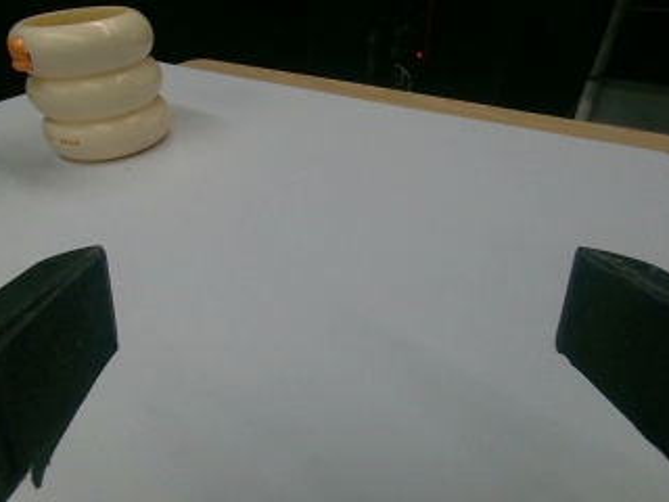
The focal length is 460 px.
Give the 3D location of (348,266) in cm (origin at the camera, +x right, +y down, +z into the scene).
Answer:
(0.7, 0.8, 23.8)

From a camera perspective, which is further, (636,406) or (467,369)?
(467,369)

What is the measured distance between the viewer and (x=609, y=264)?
83mm

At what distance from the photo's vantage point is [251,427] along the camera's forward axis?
164 mm

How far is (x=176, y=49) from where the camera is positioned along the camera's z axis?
3.904 feet

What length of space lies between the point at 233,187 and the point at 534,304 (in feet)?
0.65

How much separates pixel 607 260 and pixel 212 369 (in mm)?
149

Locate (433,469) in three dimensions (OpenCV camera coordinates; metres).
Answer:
(0.033, 0.073, 0.153)

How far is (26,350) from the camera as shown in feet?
0.20

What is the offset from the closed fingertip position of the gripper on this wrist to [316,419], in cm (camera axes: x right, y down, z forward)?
(-0.6, 5.6, 5.5)

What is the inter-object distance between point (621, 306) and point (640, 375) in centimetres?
1.1

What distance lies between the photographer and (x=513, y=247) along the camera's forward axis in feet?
0.82

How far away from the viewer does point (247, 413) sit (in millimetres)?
169

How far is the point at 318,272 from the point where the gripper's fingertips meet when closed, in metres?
0.12

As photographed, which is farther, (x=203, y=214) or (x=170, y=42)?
(x=170, y=42)

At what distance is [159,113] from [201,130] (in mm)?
42

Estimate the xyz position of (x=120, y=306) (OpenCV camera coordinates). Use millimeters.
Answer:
(-105, 27, 215)

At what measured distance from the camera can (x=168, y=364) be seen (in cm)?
18.6

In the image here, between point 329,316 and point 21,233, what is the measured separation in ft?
0.67

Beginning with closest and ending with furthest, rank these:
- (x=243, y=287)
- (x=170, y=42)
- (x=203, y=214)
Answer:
(x=243, y=287) → (x=203, y=214) → (x=170, y=42)

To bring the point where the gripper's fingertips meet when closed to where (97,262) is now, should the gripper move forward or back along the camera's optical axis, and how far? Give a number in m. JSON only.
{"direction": "back", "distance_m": 0.033}

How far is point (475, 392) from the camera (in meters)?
0.18

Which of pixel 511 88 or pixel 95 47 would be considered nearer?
pixel 95 47

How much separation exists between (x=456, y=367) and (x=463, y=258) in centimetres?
7.3

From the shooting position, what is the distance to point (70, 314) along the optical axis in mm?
72

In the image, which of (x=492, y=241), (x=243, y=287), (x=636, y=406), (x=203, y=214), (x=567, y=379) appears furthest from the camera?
(x=203, y=214)

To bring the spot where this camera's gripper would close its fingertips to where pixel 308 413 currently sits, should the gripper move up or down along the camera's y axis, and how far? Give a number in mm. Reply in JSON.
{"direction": "down", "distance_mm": 54}
